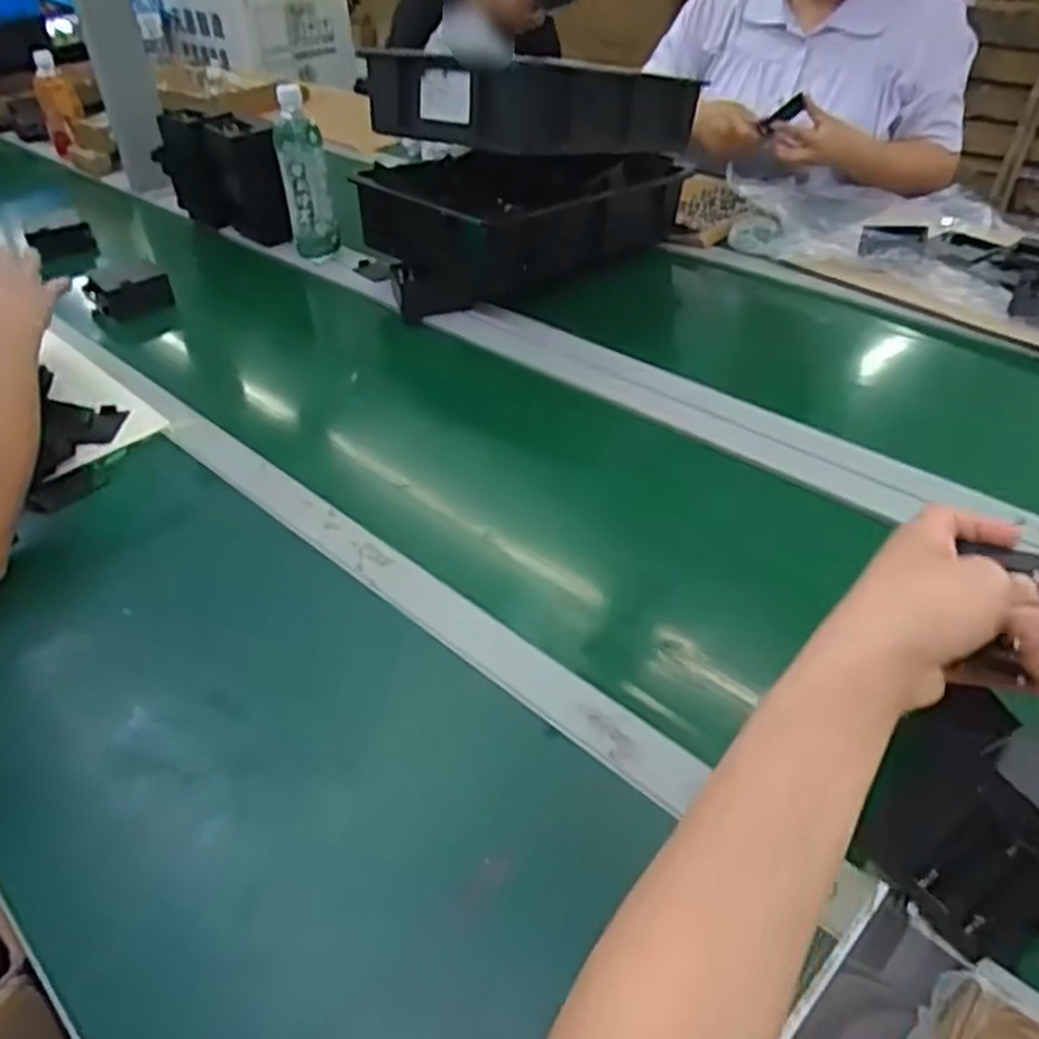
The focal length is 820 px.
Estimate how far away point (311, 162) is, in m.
1.12
